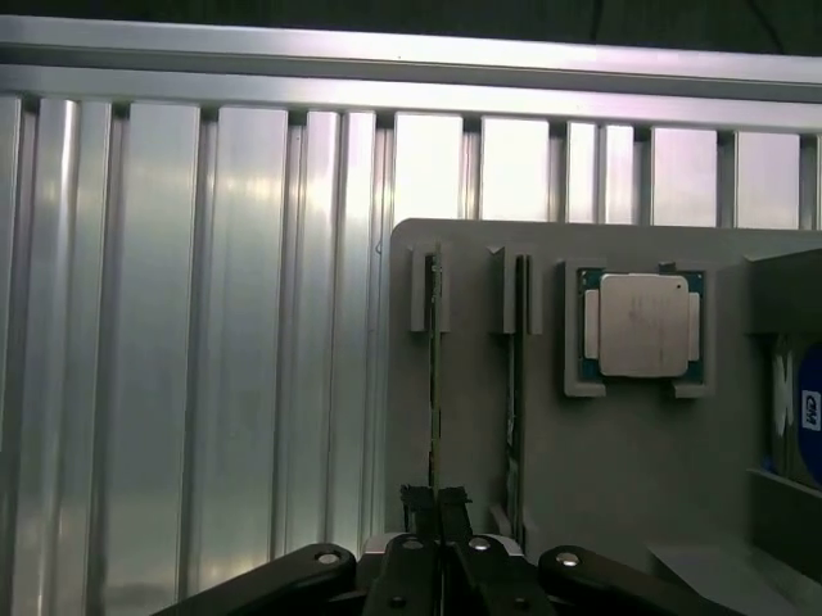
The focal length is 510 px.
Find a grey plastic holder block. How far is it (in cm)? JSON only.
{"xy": [629, 469], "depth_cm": 21.9}
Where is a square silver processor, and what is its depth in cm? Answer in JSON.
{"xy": [644, 327], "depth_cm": 20.8}
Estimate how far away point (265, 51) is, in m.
0.229
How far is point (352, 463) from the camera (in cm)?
22.5
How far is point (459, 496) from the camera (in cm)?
14.2
